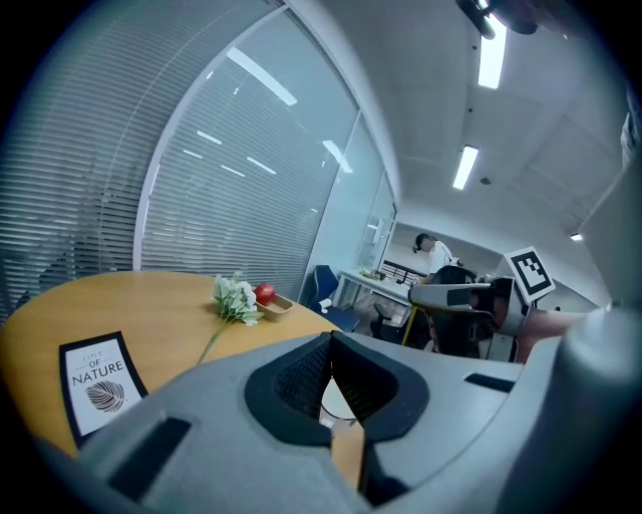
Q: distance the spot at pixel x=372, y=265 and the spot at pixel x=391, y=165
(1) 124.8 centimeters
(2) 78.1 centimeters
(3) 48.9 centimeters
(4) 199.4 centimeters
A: 4
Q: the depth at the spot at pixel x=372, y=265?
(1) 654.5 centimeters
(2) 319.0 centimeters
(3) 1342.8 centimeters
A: 2
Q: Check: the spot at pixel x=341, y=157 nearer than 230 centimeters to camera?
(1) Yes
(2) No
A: 1
